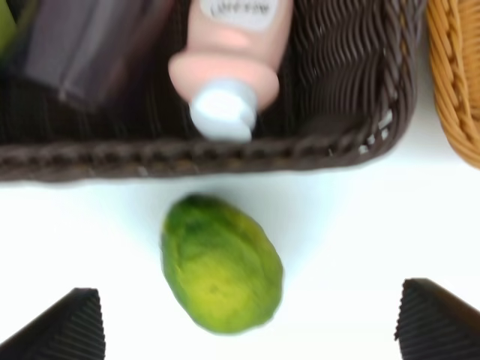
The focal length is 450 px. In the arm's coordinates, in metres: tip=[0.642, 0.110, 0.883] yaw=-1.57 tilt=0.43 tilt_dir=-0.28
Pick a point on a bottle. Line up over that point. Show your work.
Bottle: at (223, 73)
Where the gripper would land: (227, 248)
Error right in the picture ~ -0.004 m
Error up in the picture ~ 0.074 m
Picture right, in the arm's axes = (cos(yaw), sin(yaw)) = (cos(-1.57), sin(-1.57)) = (0.001, -1.000)
Picture up, in the arm's axes = (-sin(yaw), cos(yaw)) = (1.000, 0.001)
Move = error right * picture right + error up * picture up = -0.004 * (0.001, -1.000) + 0.074 * (1.000, 0.001) = (0.074, 0.004) m
New position = tip + move = (0.642, 0.110) + (0.074, 0.004) = (0.716, 0.114) m
Length of the move = sqrt(0.074**2 + 0.004**2) = 0.074 m
Lined up to begin with (within 0.02 m)? 0.074 >= 0.02, so no
